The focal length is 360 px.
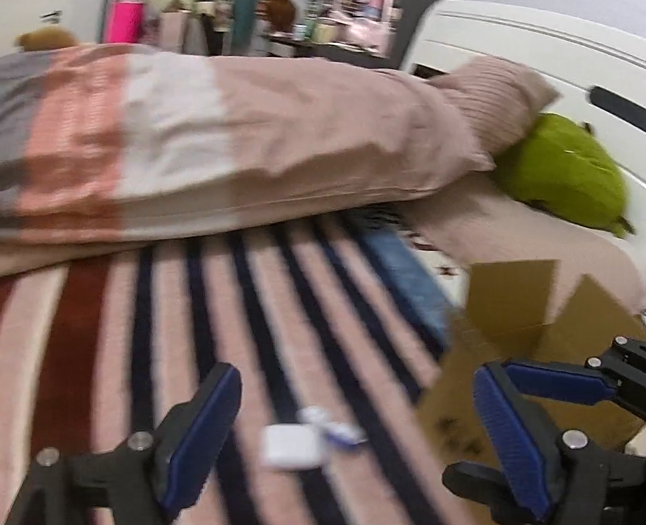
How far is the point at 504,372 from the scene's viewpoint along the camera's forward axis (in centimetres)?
10.6

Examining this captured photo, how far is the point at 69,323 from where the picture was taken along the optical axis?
0.337 metres

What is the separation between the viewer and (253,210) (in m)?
0.511

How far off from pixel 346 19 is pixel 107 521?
72.24 inches

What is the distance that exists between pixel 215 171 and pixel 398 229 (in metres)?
0.346

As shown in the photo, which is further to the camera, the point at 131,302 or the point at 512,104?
the point at 512,104

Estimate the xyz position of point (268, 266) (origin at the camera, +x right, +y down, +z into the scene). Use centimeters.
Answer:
(-7.7, 0.5, 50.4)

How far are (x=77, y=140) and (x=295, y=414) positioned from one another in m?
0.449

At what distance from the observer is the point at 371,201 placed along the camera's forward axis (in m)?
0.588

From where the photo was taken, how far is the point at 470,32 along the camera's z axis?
3.357ft

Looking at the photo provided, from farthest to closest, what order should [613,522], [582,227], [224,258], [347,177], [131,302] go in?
[582,227], [347,177], [224,258], [131,302], [613,522]

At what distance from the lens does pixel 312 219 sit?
0.639m

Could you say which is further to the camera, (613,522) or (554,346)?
(554,346)

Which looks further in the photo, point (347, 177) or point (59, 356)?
point (347, 177)

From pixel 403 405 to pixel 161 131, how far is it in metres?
0.466

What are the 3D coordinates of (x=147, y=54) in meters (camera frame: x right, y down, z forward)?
(-0.332, -0.380, 0.525)

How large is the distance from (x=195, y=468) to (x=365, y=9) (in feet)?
7.346

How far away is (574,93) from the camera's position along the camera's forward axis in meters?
0.697

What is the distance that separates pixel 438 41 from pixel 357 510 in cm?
148.6

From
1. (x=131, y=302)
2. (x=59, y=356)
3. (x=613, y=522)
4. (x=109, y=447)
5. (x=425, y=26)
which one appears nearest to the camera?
(x=613, y=522)

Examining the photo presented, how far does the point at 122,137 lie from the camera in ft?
1.416

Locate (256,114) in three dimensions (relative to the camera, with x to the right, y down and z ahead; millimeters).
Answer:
(-104, -225, 511)

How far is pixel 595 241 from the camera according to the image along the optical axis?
52.8 centimetres
